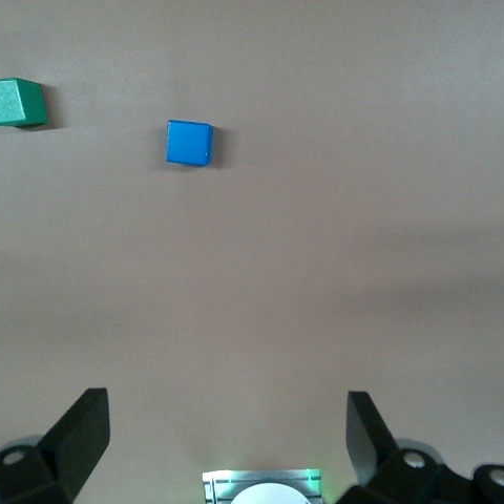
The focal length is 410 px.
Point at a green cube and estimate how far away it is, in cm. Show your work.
Position in the image: (13, 101)
Endpoints: (10, 77), (15, 126)
Size in pixels = sqrt((15 - 10)**2 + (126 - 77)**2) = 49 px
Real size ~ 5.5 cm
Depth = focal length * real size / size in pixels = 410 * 5.5 / 49 = 46.0 cm
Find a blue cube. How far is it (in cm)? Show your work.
Position in the image: (190, 144)
Endpoints: (166, 141), (212, 145)
Size in pixels = sqrt((212 - 166)**2 + (145 - 141)**2) = 46 px
Real size ~ 5.5 cm
Depth = focal length * real size / size in pixels = 410 * 5.5 / 46 = 49.0 cm
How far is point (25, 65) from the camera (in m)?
0.51
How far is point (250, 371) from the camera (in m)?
0.62
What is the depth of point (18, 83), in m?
0.47
